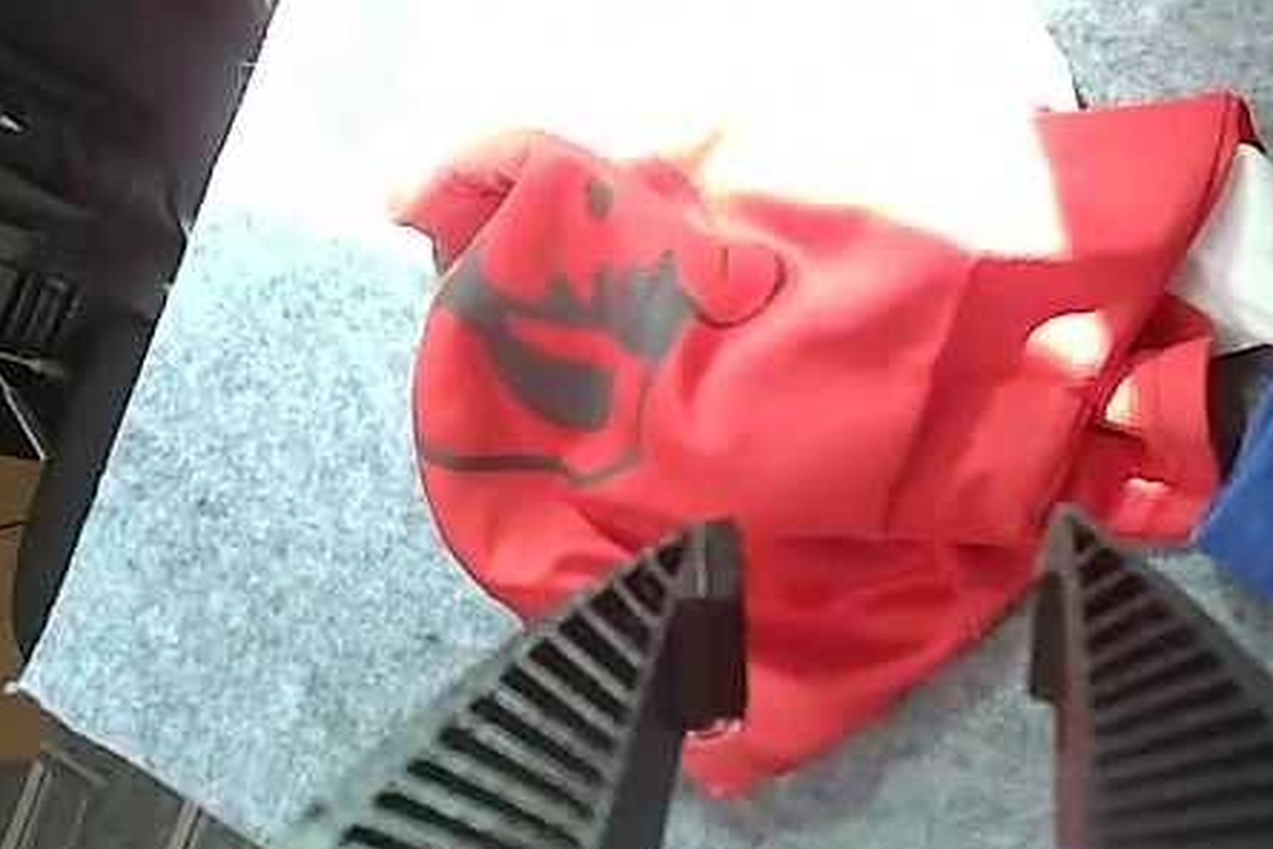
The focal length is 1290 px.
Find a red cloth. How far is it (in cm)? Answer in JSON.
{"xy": [658, 354], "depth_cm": 27.2}
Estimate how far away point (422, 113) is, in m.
0.420
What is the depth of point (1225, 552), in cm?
27.5
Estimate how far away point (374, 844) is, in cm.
8.8
